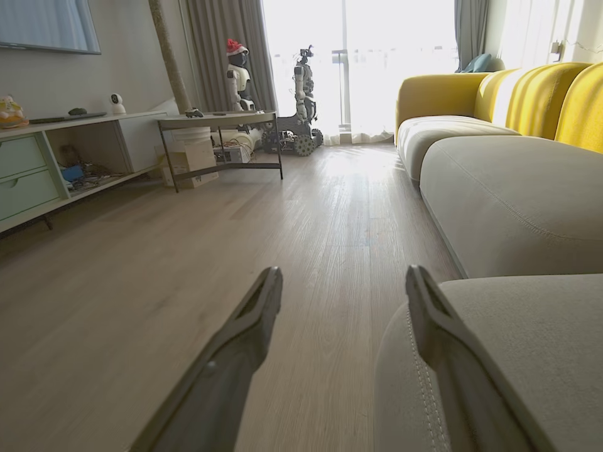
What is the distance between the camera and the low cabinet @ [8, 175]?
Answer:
Approximately 143.8 centimetres.
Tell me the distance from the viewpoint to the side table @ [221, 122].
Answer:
Around 198.2 centimetres.
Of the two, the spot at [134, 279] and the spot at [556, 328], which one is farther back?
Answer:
the spot at [134, 279]
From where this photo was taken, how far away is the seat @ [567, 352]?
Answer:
Roughly 24.2 centimetres from the viewpoint.
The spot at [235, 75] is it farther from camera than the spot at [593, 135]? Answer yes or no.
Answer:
Yes.
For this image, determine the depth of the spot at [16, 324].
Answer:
About 105.3 centimetres from the camera.
